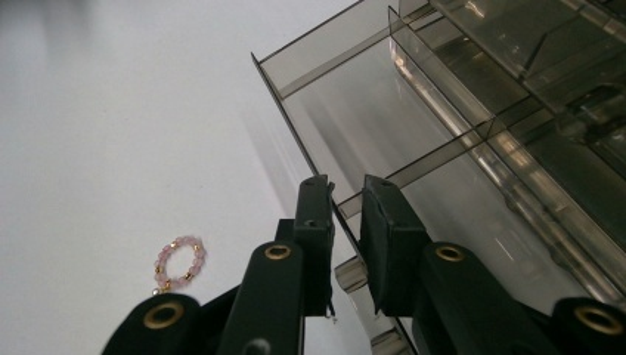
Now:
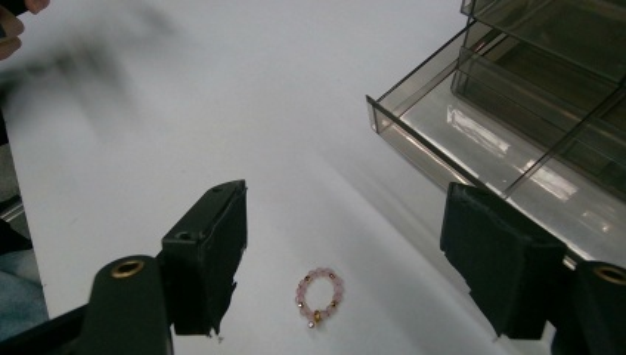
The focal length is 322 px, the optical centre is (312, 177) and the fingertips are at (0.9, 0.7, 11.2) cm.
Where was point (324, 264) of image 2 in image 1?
[194, 232]
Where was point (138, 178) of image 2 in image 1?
[66, 110]
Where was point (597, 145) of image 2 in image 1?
[497, 149]
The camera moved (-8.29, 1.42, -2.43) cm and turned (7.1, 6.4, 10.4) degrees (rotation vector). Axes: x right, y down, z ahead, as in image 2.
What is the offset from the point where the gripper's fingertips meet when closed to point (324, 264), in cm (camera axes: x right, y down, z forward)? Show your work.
In image 1: (194, 232)
Lens distortion: small
Without the rotation = (194, 232) rotated by (-7.1, -6.4, -10.4) degrees = (163, 304)
Parallax in x = 163 - 324 = -161 px
Pixels from centre = 163 - 312 = -149 px
Depth = (focal length × move right - pixels from centre × move ahead) / parallax = (322 × (-8.29) - (-149) × (-2.43)) / (-161) = (-2669.38 - 362.07) / (-161) = -3031.45 / (-161) = 18.8 cm
Right of the camera = (x - centre x) × depth / focal length = (324 - 312) × 18.8 / 322 = 0.7 cm
Down from the camera = (y - centre y) × depth / focal length = (264 - 177) × 18.8 / 322 = 5.1 cm
From the fingertips = (right, down, depth) - fingertips = (0.7, 5.1, 18.8) - (0.9, 0.7, 11.2) = (-0.2, 4.4, 7.6) cm
Would closing now pinch that exact spot? no
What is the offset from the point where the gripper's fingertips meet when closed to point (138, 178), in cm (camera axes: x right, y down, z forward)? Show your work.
In image 1: (66, 110)
Lens distortion: small
Without the rotation = (66, 110) rotated by (-7.1, -6.4, -10.4) degrees = (1, 199)
Parallax in x = 1 - 138 = -137 px
Pixels from centre = 1 - 312 = -311 px
Depth = (focal length × move right - pixels from centre × move ahead) / parallax = (322 × (-8.29) - (-311) × (-2.43)) / (-137) = (-2669.38 - 755.73) / (-137) = -3425.11 / (-137) = 25.0 cm
Right of the camera ≈ -13.7 cm
Down from the camera ≈ 0.1 cm
From the fingertips = (right, down, depth) - fingertips = (-13.7, 0.1, 25.0) - (0.9, 0.7, 11.2) = (-14.6, -0.6, 13.8) cm
Would closing now pinch that exact spot? no
